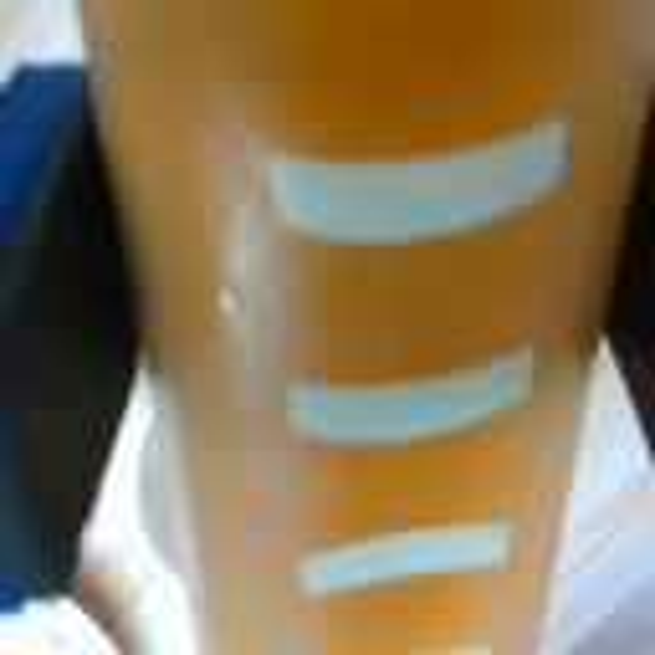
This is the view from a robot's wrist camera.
| Euclidean the surface at column 601, row 544–the surface at column 570, row 565 | 0.9 inches. |
| true distance the surface at column 616, row 534 to the surface at column 621, row 427 | 2.4 inches. |
| the surface at column 616, row 534 distance to camera | 16.3 inches. |
